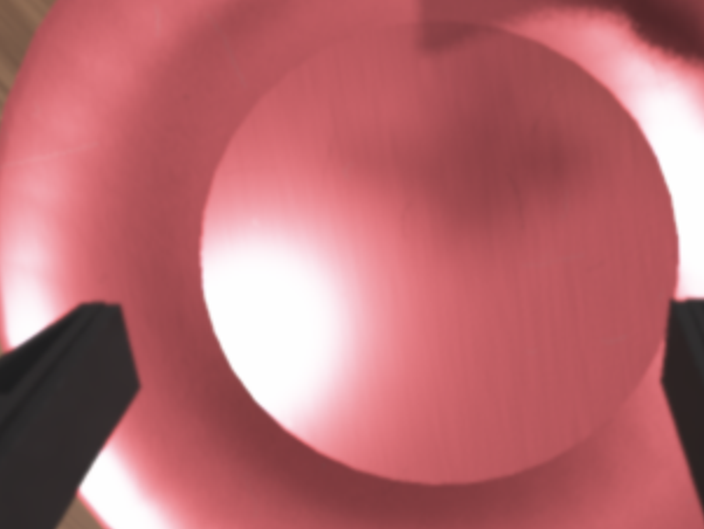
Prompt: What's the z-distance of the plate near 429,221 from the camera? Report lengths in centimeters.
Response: It's about 18.3 cm away.

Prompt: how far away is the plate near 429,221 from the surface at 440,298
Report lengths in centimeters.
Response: About 1.9 cm apart.

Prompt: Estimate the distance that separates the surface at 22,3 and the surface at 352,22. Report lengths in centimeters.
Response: 7.7 cm

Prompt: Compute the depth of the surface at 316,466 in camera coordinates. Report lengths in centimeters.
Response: 20.4 cm or so.

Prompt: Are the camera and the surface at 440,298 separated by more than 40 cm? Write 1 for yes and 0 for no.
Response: 0

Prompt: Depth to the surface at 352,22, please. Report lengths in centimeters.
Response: That's 17.2 cm.

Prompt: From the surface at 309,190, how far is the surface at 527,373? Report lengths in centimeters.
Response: About 7.0 cm, straight-line.

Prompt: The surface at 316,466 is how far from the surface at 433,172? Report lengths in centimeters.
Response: Around 8.1 cm, point to point.

